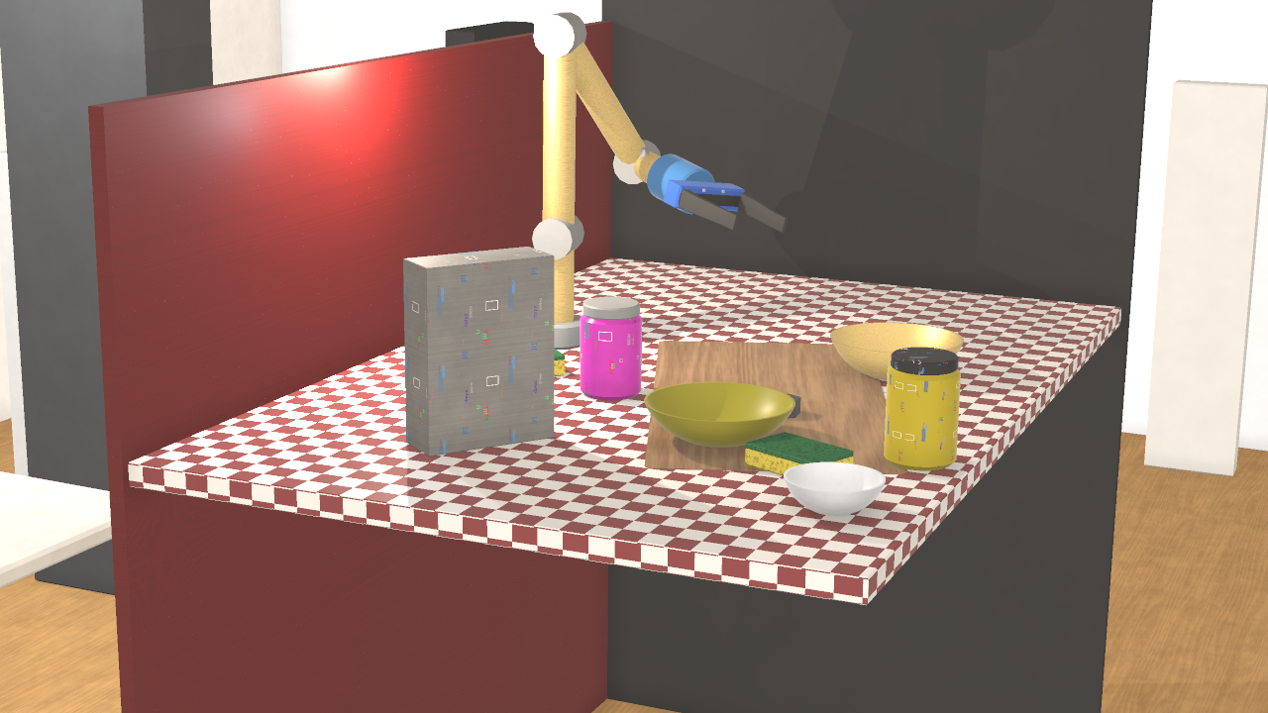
The 3D distance between the jar at column 610, row 349 and the bowl at column 834, row 486 comes to 0.5 metres.
A straight line from the spot at column 468, row 298 to the spot at column 574, row 361 would be 0.5 metres long.
In this photo, of the jar at column 610, row 349 and the bowl at column 834, row 486, the more distant one is the jar.
